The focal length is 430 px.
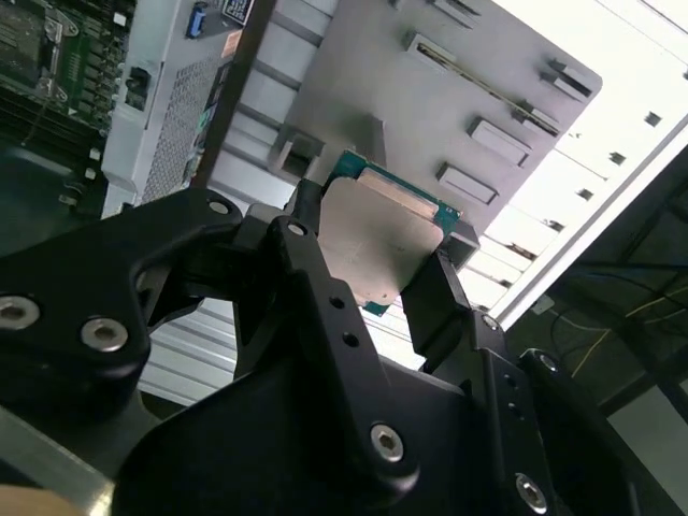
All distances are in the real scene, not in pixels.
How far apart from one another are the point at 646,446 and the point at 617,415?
153mm

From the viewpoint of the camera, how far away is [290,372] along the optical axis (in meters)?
0.076

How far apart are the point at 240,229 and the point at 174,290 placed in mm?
22

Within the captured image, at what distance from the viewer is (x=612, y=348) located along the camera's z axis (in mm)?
1597

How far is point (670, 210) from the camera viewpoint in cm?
124.0

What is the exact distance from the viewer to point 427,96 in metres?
0.356

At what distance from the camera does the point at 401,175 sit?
393 millimetres

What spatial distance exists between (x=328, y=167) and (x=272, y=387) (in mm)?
336

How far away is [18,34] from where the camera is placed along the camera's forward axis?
12.90 inches

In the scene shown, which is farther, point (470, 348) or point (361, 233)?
point (361, 233)

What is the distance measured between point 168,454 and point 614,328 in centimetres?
173.8

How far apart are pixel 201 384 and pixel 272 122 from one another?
1.213 ft

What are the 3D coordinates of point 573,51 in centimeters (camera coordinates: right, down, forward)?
(18.5, -16.4, 33.7)

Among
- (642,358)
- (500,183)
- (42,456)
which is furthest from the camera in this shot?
(642,358)

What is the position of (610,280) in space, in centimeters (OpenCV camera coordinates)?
(88.4, 8.0, 139.3)

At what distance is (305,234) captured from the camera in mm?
108

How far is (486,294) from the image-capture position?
0.469m

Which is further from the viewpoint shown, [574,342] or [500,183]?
[574,342]

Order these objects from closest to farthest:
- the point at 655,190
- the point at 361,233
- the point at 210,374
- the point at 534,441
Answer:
the point at 534,441 < the point at 361,233 < the point at 210,374 < the point at 655,190

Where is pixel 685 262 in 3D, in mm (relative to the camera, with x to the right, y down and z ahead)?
(1088, 22, 1334)

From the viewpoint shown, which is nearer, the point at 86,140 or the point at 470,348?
the point at 470,348

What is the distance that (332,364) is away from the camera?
70 millimetres

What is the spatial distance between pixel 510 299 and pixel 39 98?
0.492 m
